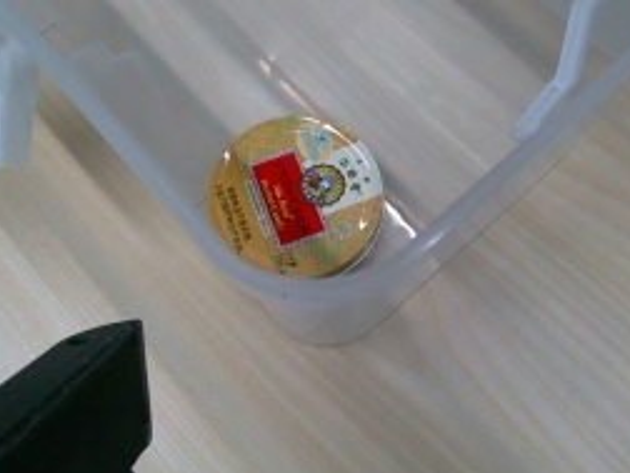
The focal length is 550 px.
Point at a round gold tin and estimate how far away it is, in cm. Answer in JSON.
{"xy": [298, 198], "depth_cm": 21.3}
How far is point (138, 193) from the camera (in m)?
0.24
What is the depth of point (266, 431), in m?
0.22
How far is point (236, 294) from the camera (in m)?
0.23
